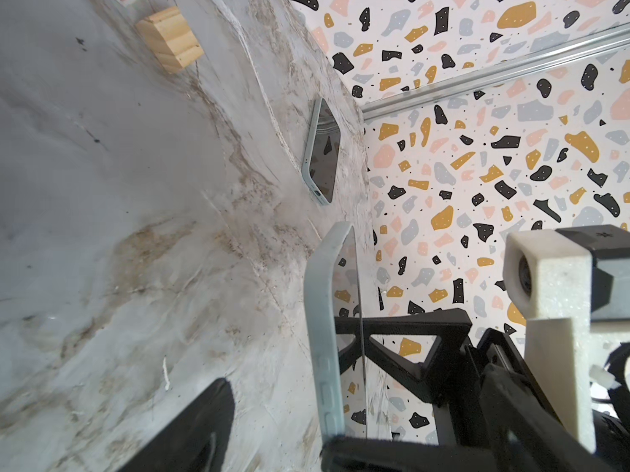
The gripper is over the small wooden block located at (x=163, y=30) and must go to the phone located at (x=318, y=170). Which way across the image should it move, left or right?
right
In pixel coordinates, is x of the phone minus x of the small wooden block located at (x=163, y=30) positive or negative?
positive
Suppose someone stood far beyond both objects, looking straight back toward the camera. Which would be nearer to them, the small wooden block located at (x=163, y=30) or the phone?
the phone
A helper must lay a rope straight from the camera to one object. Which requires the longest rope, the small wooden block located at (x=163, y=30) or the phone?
the phone
